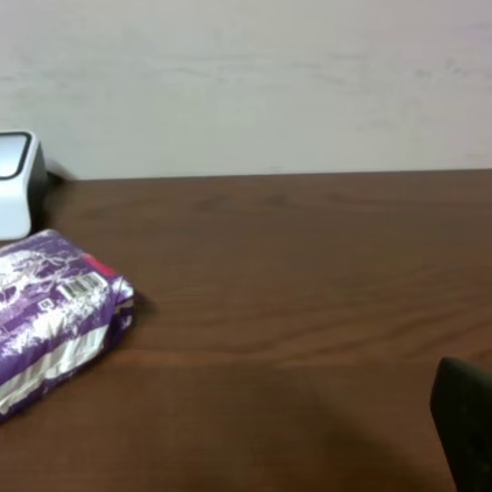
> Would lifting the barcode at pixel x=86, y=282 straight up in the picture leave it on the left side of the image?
yes
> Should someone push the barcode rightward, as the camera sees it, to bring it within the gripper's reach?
yes
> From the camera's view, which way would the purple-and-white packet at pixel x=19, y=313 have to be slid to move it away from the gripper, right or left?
left
